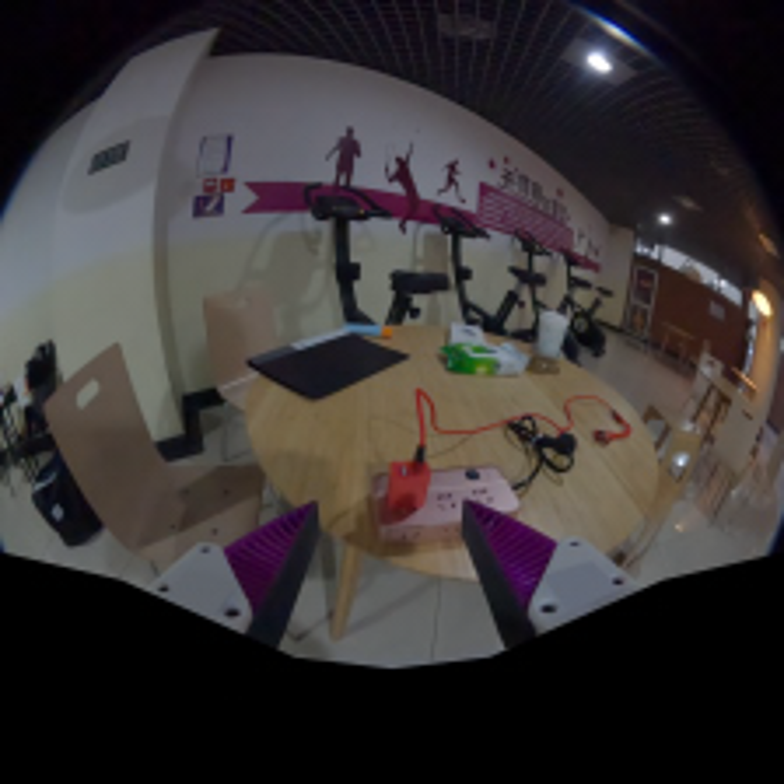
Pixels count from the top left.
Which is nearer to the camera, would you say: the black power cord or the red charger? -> The red charger.
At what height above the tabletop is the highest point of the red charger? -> 7.8 cm.
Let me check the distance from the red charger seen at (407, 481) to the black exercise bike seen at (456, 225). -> 236.1 cm.
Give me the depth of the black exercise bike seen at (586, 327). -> 386.5 cm.
